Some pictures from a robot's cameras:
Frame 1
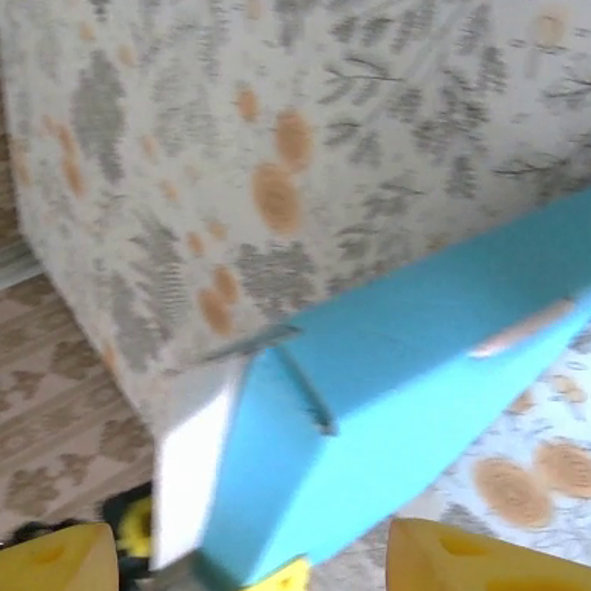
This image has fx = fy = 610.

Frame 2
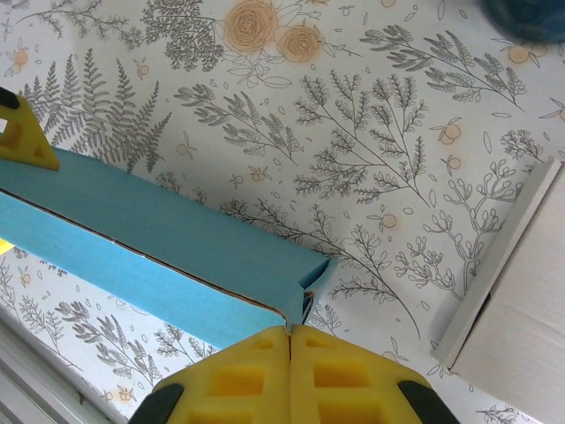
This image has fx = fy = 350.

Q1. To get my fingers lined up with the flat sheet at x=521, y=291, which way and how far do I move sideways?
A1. Just about 12.5 cm right.

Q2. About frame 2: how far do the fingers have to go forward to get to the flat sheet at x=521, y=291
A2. Roughly 7.6 cm ahead of the tips.

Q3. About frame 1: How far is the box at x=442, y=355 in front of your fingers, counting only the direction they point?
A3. About 5.7 cm, forward only.

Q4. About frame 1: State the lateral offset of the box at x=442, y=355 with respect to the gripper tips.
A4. 4.6 cm right, more or less.

